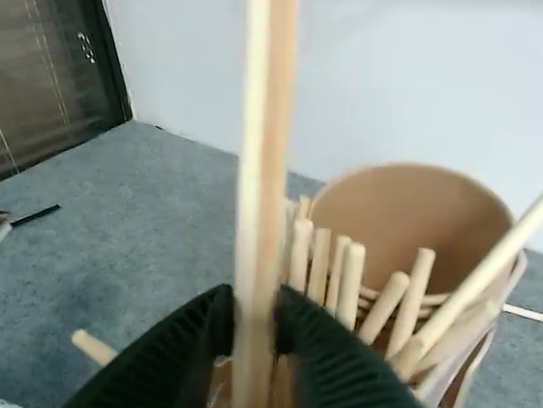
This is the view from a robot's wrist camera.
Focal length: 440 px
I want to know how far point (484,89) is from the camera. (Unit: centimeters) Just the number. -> 35.2
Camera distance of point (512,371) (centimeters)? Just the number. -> 30.3
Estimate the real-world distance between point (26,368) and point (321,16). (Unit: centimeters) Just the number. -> 38.1
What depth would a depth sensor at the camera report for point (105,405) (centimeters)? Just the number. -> 8.0
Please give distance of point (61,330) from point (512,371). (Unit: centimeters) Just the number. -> 33.8
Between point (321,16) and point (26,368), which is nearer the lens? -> point (26,368)
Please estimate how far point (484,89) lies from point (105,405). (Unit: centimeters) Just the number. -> 36.2
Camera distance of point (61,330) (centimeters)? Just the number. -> 34.6
